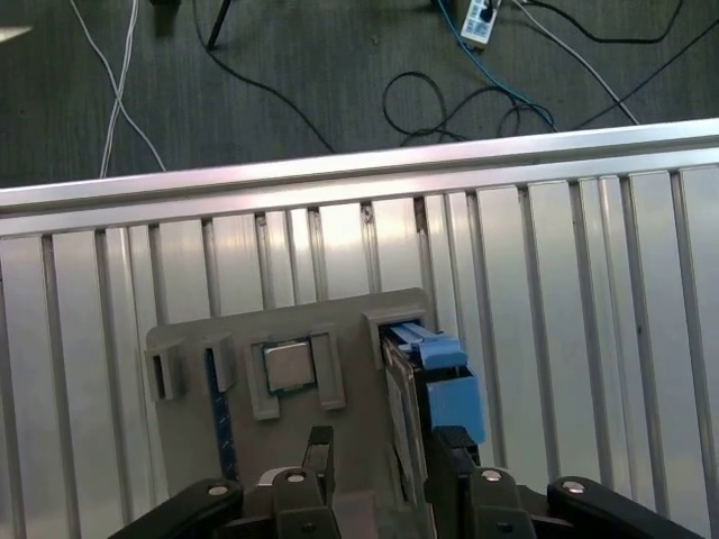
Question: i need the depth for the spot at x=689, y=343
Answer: 33.9 cm

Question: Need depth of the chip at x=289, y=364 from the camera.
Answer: 31.3 cm

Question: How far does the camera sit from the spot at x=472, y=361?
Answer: 33.3 cm

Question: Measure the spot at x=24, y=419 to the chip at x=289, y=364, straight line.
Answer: 20.5 cm

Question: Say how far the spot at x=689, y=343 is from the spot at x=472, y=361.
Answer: 17.0 cm

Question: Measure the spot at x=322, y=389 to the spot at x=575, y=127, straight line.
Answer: 118.5 cm

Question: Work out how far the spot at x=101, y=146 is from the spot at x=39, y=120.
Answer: 18.1 cm

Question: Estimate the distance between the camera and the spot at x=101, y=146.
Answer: 117.4 cm

